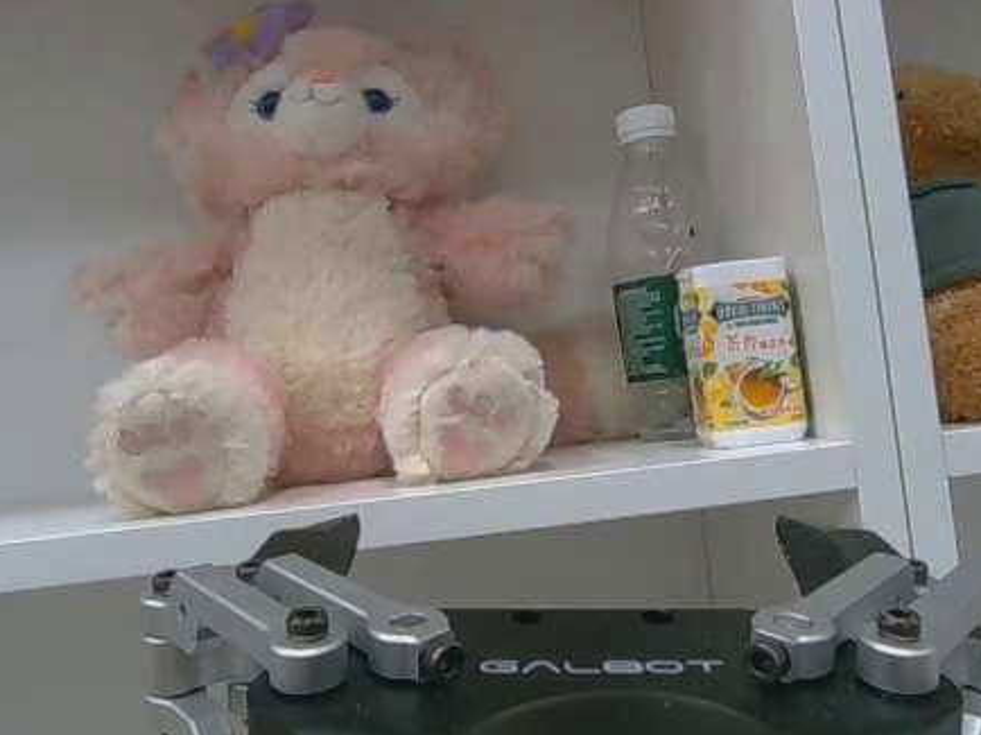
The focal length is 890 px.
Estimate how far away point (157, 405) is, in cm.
33.4
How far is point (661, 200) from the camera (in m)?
0.470
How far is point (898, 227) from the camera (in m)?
0.353
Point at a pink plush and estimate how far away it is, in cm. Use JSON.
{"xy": [326, 267], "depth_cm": 43.3}
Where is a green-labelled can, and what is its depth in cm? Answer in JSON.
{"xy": [740, 349], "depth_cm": 37.8}
